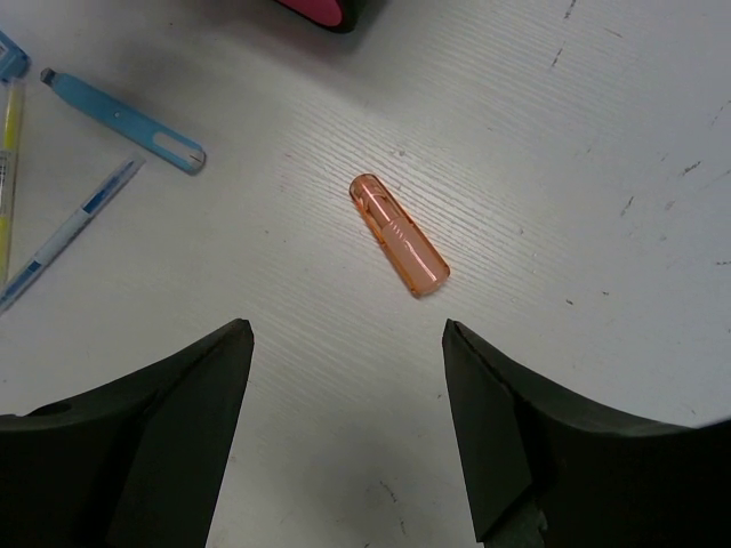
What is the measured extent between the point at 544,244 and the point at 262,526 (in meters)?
0.251

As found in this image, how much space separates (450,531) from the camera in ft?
0.888

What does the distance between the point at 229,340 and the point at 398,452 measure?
0.185 m

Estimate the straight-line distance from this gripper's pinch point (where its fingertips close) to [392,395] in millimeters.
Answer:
143

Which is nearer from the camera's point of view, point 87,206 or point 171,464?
point 171,464

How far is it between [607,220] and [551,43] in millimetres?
118

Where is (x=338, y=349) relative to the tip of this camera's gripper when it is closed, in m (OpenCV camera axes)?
(-0.011, 0.027, 0.135)

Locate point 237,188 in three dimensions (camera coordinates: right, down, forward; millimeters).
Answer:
(-86, -61, 298)

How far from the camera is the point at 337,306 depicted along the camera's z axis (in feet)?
0.938

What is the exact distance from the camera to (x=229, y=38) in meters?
0.305

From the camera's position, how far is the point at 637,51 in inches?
10.85

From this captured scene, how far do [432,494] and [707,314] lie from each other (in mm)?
197

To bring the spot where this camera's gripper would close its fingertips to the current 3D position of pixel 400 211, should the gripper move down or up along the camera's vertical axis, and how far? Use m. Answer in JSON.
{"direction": "up", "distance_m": 0.059}

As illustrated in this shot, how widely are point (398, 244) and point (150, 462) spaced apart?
20.7cm

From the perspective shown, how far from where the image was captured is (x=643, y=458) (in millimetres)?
46

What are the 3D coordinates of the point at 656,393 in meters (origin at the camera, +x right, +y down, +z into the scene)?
(0.172, 0.067, 0.263)

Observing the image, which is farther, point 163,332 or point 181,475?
point 163,332

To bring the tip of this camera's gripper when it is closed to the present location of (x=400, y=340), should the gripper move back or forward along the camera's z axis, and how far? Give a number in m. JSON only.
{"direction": "forward", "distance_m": 0.131}

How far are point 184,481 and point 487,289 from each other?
0.713 ft

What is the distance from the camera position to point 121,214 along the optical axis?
0.305 metres

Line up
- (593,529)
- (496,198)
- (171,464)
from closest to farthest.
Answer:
(593,529) → (171,464) → (496,198)

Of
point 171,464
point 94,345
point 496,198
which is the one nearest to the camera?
point 171,464

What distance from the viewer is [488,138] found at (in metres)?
0.282

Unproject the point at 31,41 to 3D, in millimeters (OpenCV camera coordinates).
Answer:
(-242, -173, 321)

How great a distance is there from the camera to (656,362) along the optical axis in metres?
0.264

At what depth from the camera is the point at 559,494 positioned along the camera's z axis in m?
0.064
